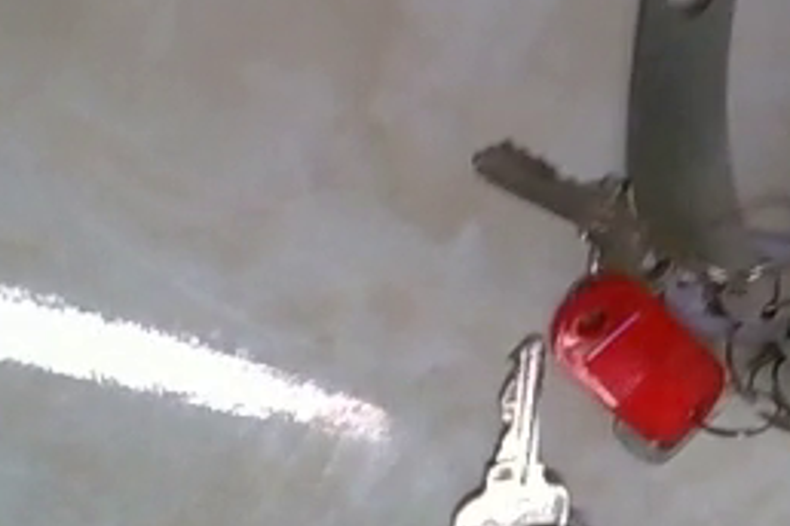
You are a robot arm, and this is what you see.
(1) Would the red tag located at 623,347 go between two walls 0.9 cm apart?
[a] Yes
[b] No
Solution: [b]
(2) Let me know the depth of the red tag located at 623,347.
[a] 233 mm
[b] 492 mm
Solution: [a]
